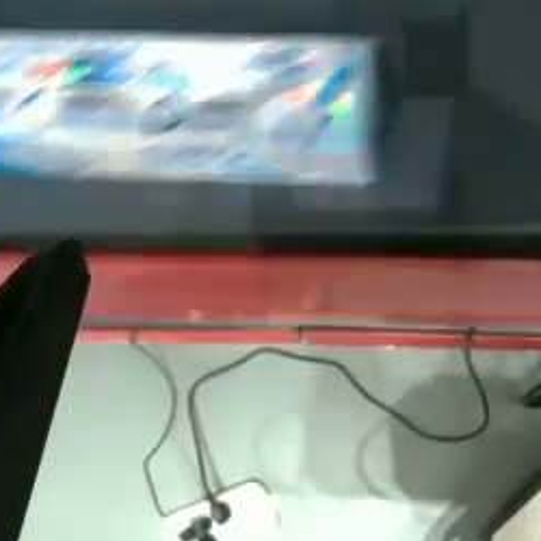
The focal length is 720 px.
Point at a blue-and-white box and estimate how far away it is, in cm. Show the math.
Position in the image: (57, 100)
Edges: (57, 174), (59, 33)
Span in the image = √((59 - 57)² + (174 - 33)²) = 141 px
True span ≈ 4.5 cm
Distance = focal length × true span / span in the image = 720 × 4.5 / 141 = 23.0 cm
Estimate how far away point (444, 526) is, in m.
1.079
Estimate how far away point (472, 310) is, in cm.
24.3
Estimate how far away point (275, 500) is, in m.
1.107
